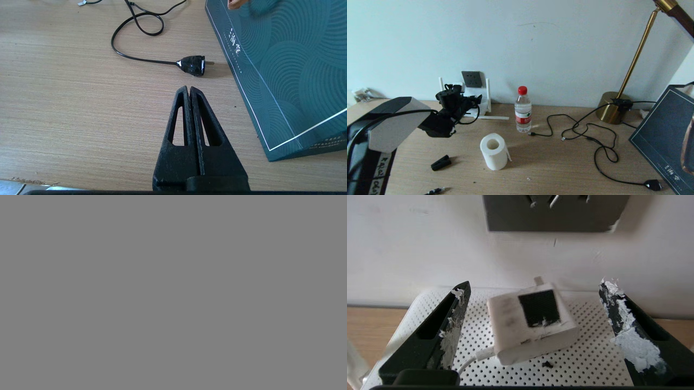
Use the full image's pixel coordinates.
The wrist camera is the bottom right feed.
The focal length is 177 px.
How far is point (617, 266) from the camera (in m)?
0.160
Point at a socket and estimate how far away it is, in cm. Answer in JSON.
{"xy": [553, 214], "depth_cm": 11.8}
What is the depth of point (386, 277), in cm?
18.3
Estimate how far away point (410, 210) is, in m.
0.129
